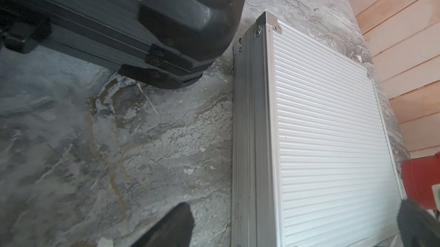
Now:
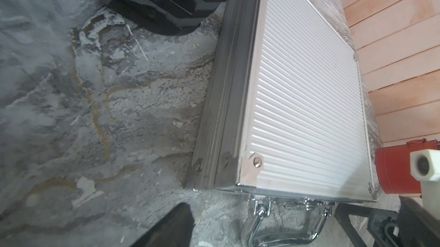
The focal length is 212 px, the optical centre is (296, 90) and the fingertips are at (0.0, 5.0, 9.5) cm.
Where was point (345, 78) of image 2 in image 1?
[362, 102]
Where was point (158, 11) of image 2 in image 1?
[161, 72]
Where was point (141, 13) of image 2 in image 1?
[146, 74]
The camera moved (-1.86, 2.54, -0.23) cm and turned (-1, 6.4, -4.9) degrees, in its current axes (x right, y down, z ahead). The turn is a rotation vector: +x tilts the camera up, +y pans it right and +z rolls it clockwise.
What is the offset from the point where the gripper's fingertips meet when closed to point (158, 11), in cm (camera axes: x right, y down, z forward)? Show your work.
In image 1: (161, 72)
Lens distortion: small, but non-square pixels can throw off triangulation
Depth by eye ≈ 13.9 cm
Right of the camera ≈ -9.0 cm
Down from the camera ≈ -4.8 cm
Offset = (right, down, depth) − fingertips = (-9.0, -4.8, 13.9) − (0.0, 5.0, 9.5) = (-9.0, -9.8, 4.4) cm
Between the fingers? no
